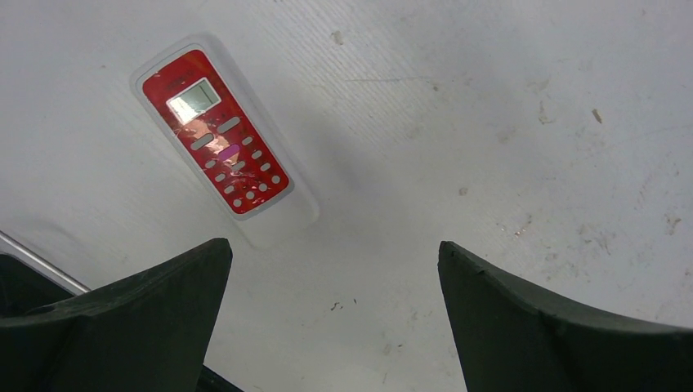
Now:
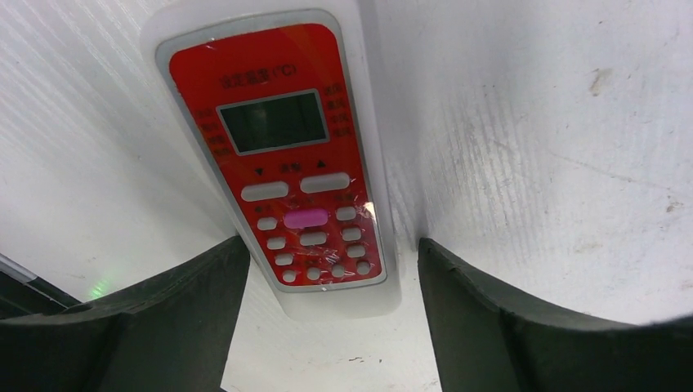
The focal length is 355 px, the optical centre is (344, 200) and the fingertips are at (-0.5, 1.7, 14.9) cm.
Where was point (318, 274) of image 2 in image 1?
[253, 193]
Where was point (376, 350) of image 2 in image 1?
[344, 287]
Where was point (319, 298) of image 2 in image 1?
[263, 219]
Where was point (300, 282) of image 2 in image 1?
[246, 207]
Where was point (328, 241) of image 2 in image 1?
[247, 164]
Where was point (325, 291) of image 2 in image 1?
[264, 210]
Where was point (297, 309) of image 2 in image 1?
[256, 235]
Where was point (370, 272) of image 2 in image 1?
[281, 181]
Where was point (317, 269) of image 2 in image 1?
[251, 191]
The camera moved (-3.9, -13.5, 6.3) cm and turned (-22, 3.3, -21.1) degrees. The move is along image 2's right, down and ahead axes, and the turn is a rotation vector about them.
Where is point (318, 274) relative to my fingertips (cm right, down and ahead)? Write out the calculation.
Match in image 1: (253, 193)
Lens distortion: small
With the camera's turn undone = (253, 193) rotated by (22, -3.3, 21.1) degrees = (257, 8)
Shift in y = 8 - 274 = -266 px
Pixels from centre = 8 - 200 = -192 px
Depth = (focal length * move down - pixels from centre * move ahead) / shift = (355 * (-13.5) - (-192) * 6.3) / (-266) = (-4792.5 - (-1209.6)) / (-266) = -3582.9 / (-266) = 13.5 cm
Right of the camera = (x - centre x) * depth / focal length = (318 - 344) * 13.5 / 355 = -1.0 cm
Down from the camera = (y - centre y) * depth / focal length = (274 - 200) * 13.5 / 355 = 2.8 cm
From the fingertips = (right, down, depth) - fingertips = (-1.0, 2.8, 13.5) - (-0.5, 1.7, 14.9) = (-0.5, 1.1, -1.4) cm
If I closed now, would that point be between the fingertips? yes
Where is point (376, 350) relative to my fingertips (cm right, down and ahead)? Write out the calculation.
Match in image 1: (344, 287)
Lens distortion: small
With the camera's turn undone = (344, 287) rotated by (22, -3.3, 21.1) degrees = (318, 142)
Shift in y = 142 - 350 = -208 px
Pixels from centre = 142 - 200 = -58 px
Depth = (focal length * move down - pixels from centre * move ahead) / shift = (355 * (-13.5) - (-58) * 6.3) / (-208) = (-4792.5 - (-365.4)) / (-208) = -4427.1 / (-208) = 21.3 cm
Right of the camera = (x - centre x) * depth / focal length = (376 - 344) * 21.3 / 355 = 1.9 cm
Down from the camera = (y - centre y) * depth / focal length = (350 - 200) * 21.3 / 355 = 9.0 cm
From the fingertips = (right, down, depth) - fingertips = (1.9, 9.0, 21.3) - (-0.5, 1.7, 14.9) = (2.4, 7.3, 6.4) cm
If I closed now, would that point be between the fingertips? no
